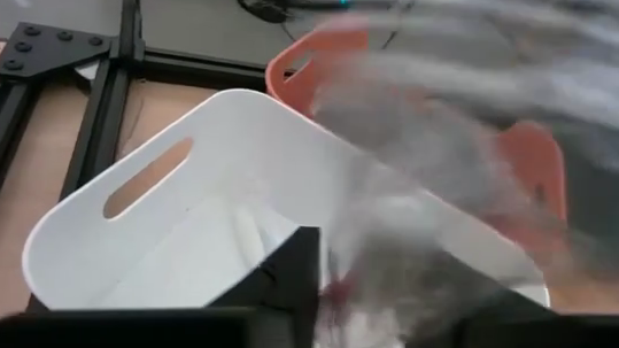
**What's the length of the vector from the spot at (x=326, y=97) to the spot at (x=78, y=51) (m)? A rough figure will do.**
0.19m

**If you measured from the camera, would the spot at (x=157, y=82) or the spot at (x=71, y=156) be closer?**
the spot at (x=71, y=156)

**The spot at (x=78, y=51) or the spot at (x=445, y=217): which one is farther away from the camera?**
the spot at (x=78, y=51)

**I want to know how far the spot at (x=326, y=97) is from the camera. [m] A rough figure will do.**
0.29m

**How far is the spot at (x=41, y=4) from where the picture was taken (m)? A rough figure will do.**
1.62m

